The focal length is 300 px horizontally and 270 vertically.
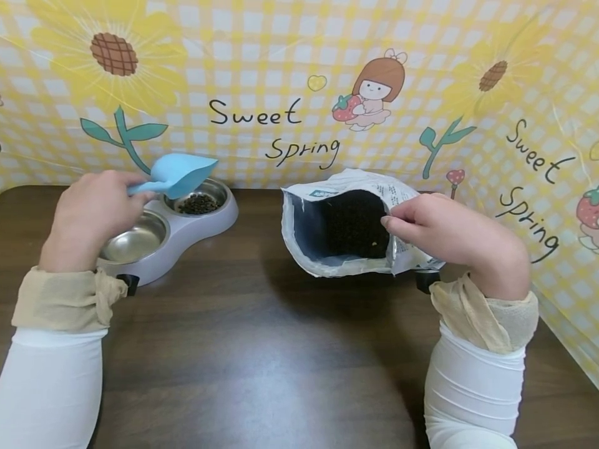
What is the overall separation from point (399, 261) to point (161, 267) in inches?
14.83

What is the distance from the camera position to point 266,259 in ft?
1.888

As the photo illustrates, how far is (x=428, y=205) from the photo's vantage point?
1.058ft

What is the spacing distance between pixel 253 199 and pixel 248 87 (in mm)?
284

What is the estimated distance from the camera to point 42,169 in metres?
0.570

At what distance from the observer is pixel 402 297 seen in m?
0.558

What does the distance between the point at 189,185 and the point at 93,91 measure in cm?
20.4

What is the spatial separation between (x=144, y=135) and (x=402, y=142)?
50.6 cm

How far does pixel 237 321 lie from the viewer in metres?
0.473

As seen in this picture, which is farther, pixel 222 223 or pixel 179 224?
pixel 222 223

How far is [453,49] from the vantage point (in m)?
0.510

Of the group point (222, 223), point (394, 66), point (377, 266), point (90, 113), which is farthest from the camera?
point (222, 223)

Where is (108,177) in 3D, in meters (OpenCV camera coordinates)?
(-0.221, -0.061, 0.340)

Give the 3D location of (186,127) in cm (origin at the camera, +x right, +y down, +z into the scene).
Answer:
(-19.2, -18.4, 50.7)

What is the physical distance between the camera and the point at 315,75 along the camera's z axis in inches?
19.08

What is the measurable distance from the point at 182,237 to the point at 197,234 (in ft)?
0.118

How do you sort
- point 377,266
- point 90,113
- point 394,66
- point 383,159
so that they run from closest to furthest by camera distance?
point 377,266 → point 90,113 → point 394,66 → point 383,159

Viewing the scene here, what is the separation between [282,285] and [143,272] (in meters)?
0.232

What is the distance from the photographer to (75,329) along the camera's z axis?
0.282 meters

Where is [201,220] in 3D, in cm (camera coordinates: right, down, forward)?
(-18.1, -0.8, 55.2)

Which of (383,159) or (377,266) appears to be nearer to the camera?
(377,266)

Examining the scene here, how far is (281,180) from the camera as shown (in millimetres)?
697

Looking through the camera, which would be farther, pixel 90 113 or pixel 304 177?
pixel 304 177
